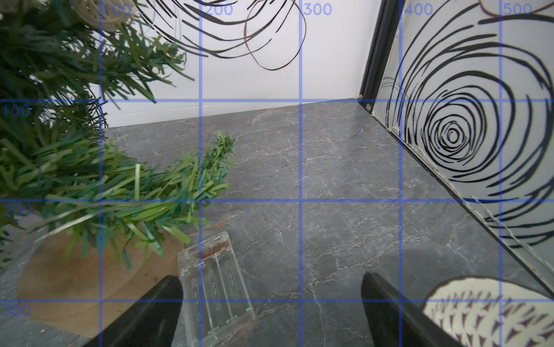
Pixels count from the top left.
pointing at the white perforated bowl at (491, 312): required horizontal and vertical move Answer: Right: 0.139m, then down: 0.040m.
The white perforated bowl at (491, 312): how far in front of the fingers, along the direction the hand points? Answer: Roughly 0.011m.
